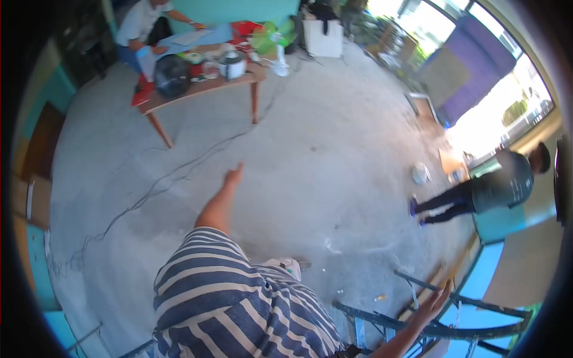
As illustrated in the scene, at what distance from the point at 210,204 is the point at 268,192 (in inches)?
39.14

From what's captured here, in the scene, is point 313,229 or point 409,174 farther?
point 409,174

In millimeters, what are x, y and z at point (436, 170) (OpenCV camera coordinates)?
(1923, -129, 1832)

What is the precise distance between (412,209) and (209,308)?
1.971 m

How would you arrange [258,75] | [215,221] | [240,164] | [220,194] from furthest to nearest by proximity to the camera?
[258,75] > [240,164] > [220,194] > [215,221]

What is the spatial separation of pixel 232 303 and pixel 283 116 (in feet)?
5.572

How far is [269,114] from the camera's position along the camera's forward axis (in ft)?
5.376

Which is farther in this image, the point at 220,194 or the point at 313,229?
the point at 313,229

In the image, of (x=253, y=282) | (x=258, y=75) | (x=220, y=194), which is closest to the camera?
(x=253, y=282)

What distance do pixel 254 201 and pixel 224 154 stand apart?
0.479 meters

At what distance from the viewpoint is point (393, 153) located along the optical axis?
1821 millimetres

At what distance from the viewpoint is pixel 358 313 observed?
975 millimetres

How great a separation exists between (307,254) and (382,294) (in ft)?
2.815

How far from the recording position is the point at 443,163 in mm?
1887

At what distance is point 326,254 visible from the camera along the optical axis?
1.360 meters

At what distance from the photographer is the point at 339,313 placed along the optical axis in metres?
1.142

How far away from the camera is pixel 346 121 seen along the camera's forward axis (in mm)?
1868

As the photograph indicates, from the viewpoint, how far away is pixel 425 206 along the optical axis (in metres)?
1.506

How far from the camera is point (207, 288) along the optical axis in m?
0.141

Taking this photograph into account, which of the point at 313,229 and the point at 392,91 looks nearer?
the point at 313,229

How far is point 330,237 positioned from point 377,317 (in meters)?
0.755

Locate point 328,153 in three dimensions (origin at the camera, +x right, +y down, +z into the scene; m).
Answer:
(0.353, -0.254, 1.669)

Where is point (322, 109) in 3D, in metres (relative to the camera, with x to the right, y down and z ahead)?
(0.347, -0.782, 1.874)
